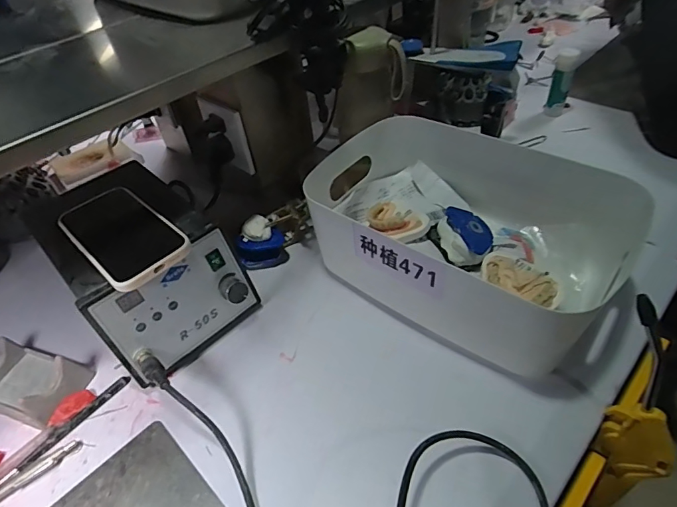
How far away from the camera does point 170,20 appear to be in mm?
481

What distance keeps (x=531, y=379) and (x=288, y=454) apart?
22.8 cm

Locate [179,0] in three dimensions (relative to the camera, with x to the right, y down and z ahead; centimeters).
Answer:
(-16.4, -26.2, 44.8)

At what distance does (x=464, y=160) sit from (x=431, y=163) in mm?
41

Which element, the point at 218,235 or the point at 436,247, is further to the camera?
the point at 436,247

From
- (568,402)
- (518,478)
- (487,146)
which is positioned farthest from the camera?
(487,146)

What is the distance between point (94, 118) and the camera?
0.35 metres

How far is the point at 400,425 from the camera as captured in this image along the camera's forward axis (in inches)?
14.82

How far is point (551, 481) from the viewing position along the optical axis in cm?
34.1

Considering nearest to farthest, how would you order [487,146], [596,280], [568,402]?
1. [568,402]
2. [596,280]
3. [487,146]

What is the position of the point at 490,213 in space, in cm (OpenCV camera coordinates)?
(19.1, -5.0, 54.3)

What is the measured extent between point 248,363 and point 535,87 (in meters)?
0.69

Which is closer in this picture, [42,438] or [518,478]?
[518,478]

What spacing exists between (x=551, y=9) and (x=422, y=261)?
918mm

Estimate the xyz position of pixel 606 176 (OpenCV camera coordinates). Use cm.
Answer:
(26.8, -7.8, 43.5)

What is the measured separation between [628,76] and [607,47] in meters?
0.14

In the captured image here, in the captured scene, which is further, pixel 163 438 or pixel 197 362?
pixel 197 362

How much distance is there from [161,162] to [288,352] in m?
0.44

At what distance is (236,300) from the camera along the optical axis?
1.454ft

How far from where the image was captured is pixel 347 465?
36.4cm

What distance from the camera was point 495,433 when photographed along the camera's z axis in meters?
0.37

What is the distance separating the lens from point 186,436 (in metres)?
0.40

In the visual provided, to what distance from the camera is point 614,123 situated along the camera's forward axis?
668 millimetres
